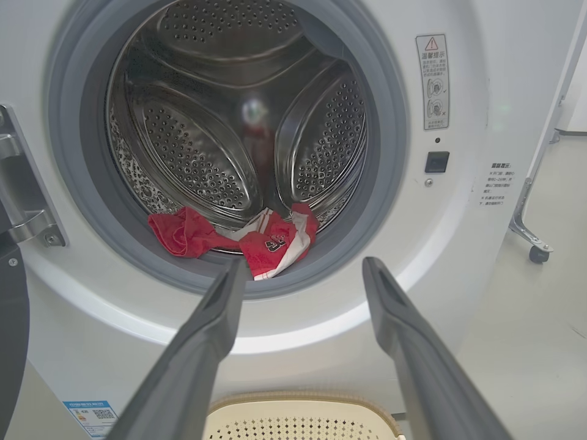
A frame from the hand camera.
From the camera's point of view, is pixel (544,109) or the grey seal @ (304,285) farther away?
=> The grey seal @ (304,285).
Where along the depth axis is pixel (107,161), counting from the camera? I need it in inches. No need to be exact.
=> ~13 inches.
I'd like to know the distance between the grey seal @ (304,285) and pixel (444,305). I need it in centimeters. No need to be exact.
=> ~19 centimeters.
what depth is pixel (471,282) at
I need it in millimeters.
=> ~364 millimeters.
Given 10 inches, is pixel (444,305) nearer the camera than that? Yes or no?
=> No.
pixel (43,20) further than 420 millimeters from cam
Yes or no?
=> No.
